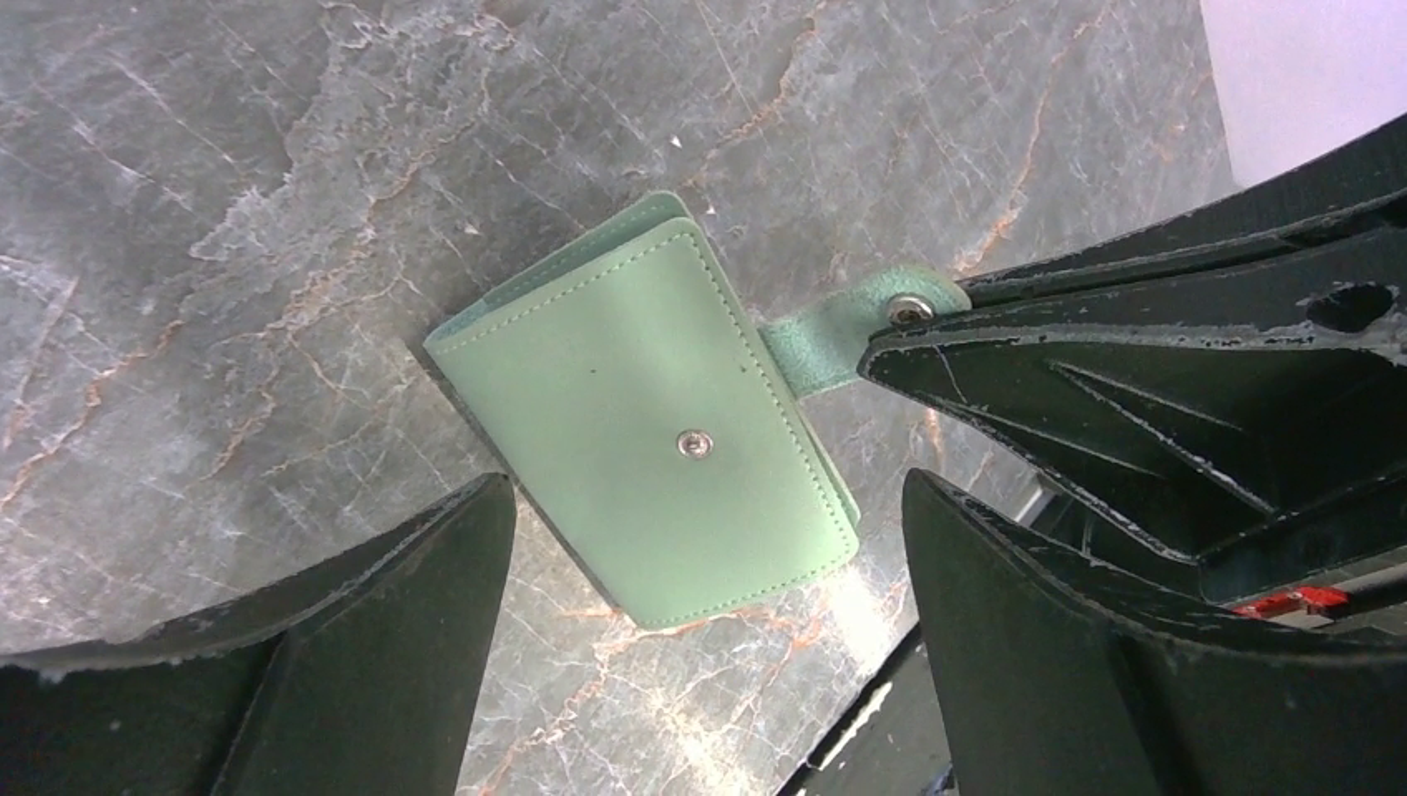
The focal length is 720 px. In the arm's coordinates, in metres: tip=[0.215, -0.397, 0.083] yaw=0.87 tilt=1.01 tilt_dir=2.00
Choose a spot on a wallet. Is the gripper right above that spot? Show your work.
Wallet: pixel (618, 377)
Where the gripper would land: (614, 471)
Error right in the picture ≈ -0.004 m
Error up in the picture ≈ 0.024 m
Picture right, in the arm's axes = (cos(yaw), sin(yaw)) = (cos(0.87), sin(0.87)) = (0.645, 0.764)
Picture up, in the arm's axes = (-sin(yaw), cos(yaw)) = (-0.764, 0.645)
Move = error right × picture right + error up × picture up = -0.004 × (0.645, 0.764) + 0.024 × (-0.764, 0.645) = (-0.021, 0.012) m
Goal = tip + move = (0.215, -0.397) + (-0.021, 0.012) = (0.194, -0.385) m
Distance to move = √((-0.021)² + 0.012²) = 0.024 m
Lined up (within 0.02 m)? 0.024 ≥ 0.02, so no
